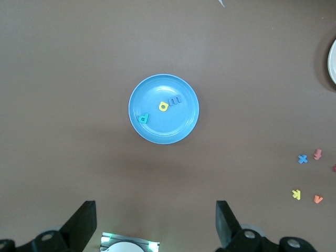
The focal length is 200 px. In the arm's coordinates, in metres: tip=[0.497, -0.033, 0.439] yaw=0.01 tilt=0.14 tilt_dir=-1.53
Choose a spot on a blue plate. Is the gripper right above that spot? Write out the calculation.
Blue plate: pixel (173, 131)
Going straight down, the gripper lands at: (165, 115)
Error right in the picture ≈ 0.025 m
Error up in the picture ≈ -0.047 m
Picture right, in the arm's axes = (cos(yaw), sin(yaw)) = (cos(0.01), sin(0.01)) = (1.000, 0.010)
Picture up, in the arm's axes = (-sin(yaw), cos(yaw)) = (-0.010, 1.000)
Move = error right · picture right + error up · picture up = 0.025 · (1.000, 0.010) + (-0.047) · (-0.010, 1.000) = (0.025, -0.047) m
New position = tip + move = (0.497, -0.033) + (0.025, -0.047) = (0.522, -0.080) m
Length of the move = √(0.025² + (-0.047)²) = 0.053 m
Lined up (within 0.02 m)? 0.053 ≥ 0.02, so no
